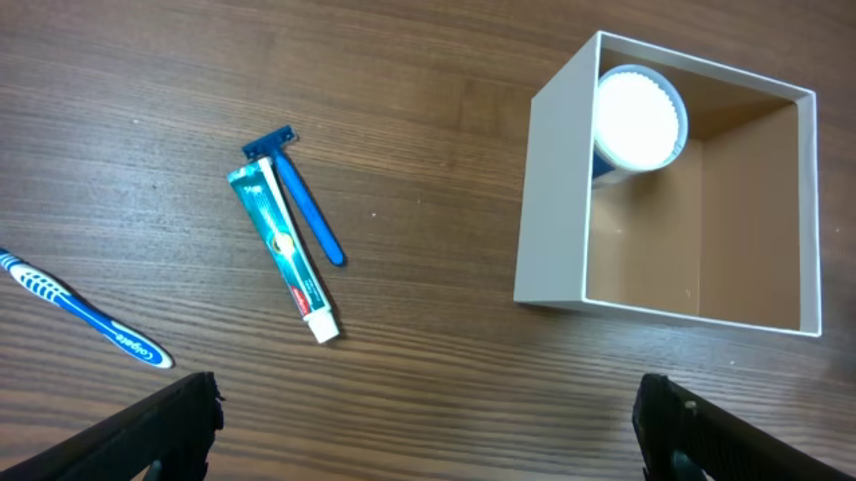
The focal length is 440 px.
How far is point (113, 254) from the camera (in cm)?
30.3
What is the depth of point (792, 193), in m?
0.33
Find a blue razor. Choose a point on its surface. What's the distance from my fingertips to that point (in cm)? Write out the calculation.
Where the fingertips would meet: at (423, 395), depth ≈ 9.5 cm
Blue razor: at (265, 147), depth ≈ 32.9 cm
Forward = object depth − fingertip depth = 32.9 − 9.5 = 23.4 cm
Right of the fingertips ≈ -12.3 cm
Down from the fingertips ≈ -10.5 cm
Straight-line distance = √(forward² + right² + down²) = √(23.4² + (-12.3)² + (-10.5)²) = 28.4 cm
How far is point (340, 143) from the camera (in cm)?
34.9
